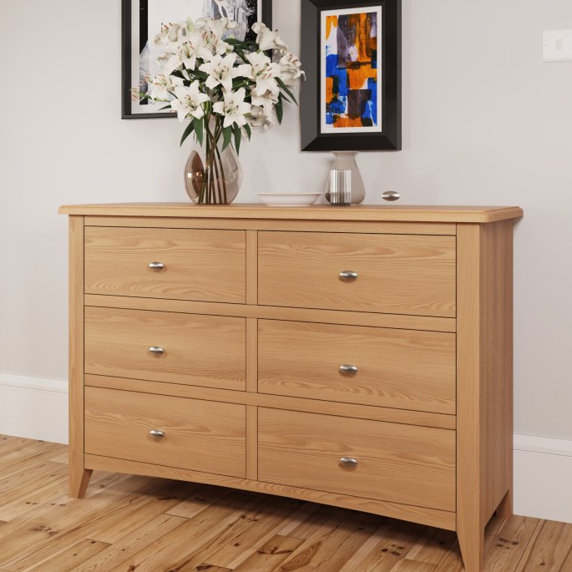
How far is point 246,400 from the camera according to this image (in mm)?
2437

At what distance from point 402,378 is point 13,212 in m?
1.86

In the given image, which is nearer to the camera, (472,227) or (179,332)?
(472,227)

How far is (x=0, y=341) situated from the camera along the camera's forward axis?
3.43 m

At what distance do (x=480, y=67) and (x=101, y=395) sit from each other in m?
1.55

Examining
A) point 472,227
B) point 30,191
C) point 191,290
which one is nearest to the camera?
point 472,227

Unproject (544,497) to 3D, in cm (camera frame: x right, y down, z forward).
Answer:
(78, 64, 254)

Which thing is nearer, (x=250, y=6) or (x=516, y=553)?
(x=516, y=553)

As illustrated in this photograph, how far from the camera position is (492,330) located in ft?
7.49

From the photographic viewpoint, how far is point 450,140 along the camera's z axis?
261 centimetres

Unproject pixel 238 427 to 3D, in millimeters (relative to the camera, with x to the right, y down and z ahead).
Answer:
(-139, 412, 2459)

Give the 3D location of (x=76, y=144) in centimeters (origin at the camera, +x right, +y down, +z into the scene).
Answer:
(-80, -54, 320)

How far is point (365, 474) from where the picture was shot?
2302mm

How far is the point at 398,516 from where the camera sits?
7.46 ft

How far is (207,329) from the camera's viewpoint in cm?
247

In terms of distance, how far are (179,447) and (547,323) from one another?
3.83 feet

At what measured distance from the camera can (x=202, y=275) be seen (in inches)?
96.8

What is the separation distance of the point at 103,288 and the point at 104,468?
0.57m

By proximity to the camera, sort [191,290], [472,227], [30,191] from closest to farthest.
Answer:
1. [472,227]
2. [191,290]
3. [30,191]

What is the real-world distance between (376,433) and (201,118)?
3.54ft

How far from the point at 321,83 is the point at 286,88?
0.44ft

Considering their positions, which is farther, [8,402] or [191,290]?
[8,402]

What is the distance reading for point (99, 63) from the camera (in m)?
3.13
